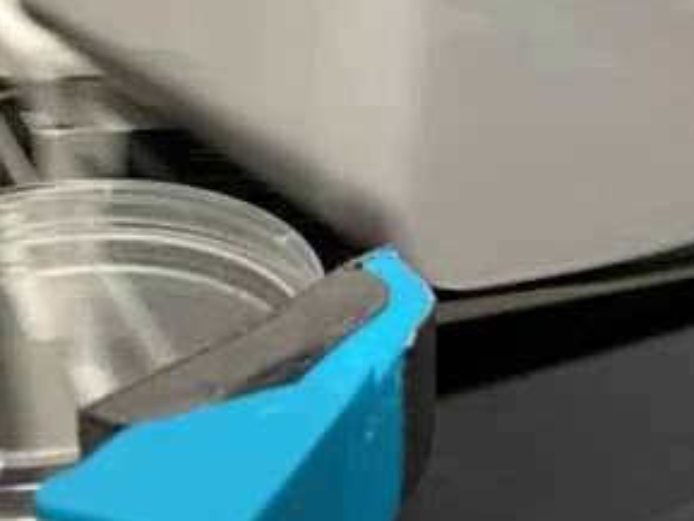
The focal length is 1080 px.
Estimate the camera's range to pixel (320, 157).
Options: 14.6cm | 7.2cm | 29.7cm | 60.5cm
29.7cm
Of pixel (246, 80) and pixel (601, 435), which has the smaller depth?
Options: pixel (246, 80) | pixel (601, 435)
pixel (601, 435)
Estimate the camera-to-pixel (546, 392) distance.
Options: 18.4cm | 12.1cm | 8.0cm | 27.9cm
27.9cm
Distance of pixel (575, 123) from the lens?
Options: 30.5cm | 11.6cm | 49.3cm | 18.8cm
30.5cm
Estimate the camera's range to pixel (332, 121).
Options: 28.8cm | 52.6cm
28.8cm
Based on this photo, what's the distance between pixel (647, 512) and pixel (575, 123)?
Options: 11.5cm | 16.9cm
11.5cm
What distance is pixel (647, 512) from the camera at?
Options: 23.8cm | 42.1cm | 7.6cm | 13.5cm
23.8cm
